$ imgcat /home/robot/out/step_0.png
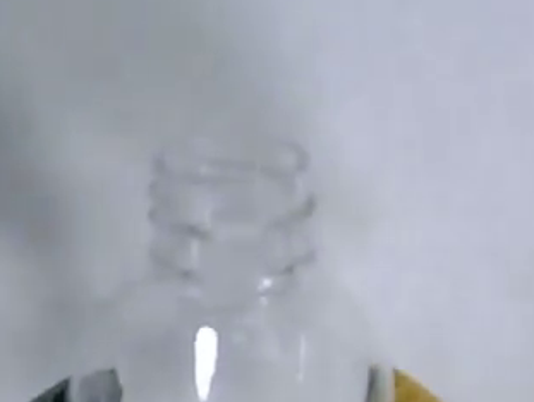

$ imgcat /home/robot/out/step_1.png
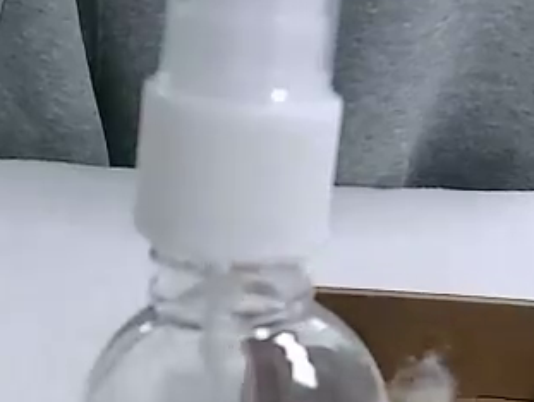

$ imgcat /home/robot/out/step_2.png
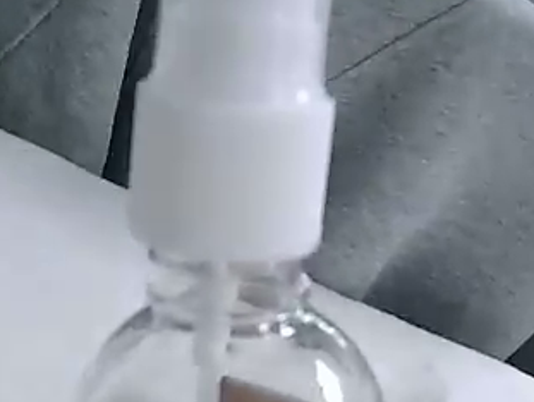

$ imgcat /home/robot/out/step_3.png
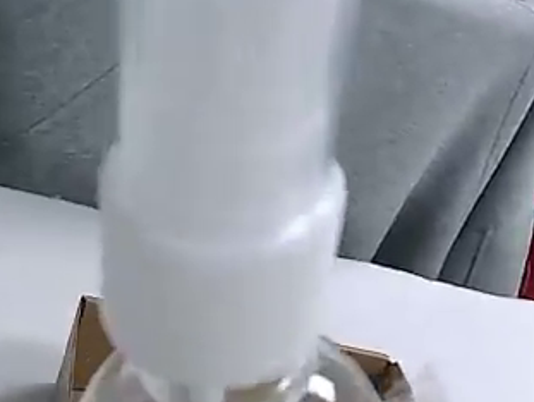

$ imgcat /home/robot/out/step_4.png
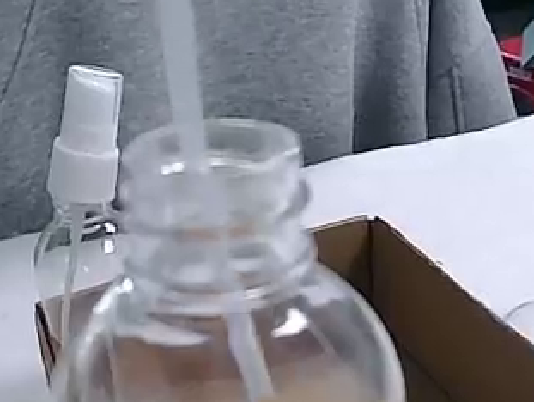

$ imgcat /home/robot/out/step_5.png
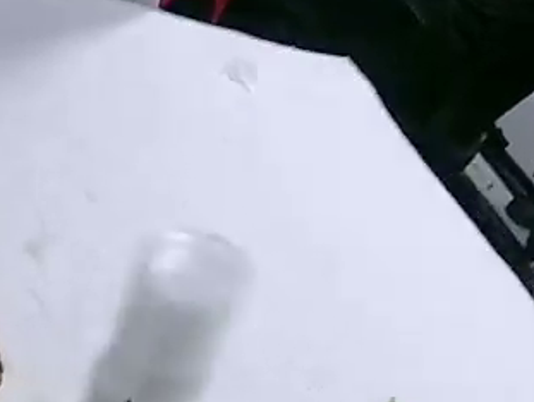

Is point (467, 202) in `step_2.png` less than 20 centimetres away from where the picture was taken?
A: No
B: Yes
A
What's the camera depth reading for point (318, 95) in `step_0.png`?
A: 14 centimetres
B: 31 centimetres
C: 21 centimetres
A
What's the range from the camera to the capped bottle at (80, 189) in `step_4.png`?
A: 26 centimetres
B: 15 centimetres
A
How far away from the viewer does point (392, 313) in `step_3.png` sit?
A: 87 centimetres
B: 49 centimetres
B
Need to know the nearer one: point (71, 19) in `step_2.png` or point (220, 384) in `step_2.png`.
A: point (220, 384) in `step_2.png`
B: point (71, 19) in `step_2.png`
A
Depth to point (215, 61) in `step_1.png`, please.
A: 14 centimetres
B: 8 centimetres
B
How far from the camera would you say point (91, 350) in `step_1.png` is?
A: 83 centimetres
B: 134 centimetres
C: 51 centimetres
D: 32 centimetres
D
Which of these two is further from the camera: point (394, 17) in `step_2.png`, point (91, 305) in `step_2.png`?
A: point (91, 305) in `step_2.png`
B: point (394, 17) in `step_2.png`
B
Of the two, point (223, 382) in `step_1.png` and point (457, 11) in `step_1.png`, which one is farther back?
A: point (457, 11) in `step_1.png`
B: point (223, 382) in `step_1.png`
A
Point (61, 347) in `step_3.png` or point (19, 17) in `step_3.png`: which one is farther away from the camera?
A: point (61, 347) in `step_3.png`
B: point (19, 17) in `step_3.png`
B
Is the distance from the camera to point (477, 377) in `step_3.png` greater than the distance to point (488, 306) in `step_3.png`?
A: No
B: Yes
A
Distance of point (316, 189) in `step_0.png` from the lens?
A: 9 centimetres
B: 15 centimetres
B
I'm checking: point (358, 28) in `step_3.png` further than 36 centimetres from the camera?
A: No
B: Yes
B
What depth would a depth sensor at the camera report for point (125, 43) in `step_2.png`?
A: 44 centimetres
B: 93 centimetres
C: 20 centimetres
A
